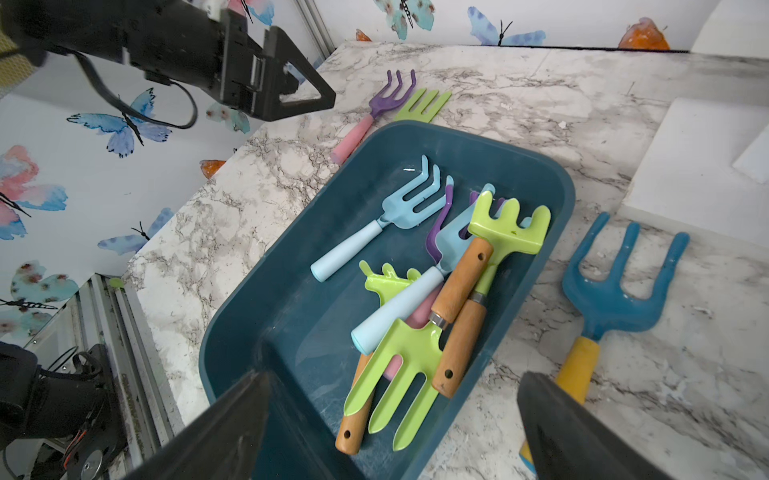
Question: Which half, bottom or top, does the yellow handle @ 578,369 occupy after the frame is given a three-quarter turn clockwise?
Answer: Top

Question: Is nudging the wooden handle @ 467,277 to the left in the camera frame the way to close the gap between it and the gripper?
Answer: Yes

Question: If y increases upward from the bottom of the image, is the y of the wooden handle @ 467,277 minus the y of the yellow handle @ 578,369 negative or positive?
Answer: Positive

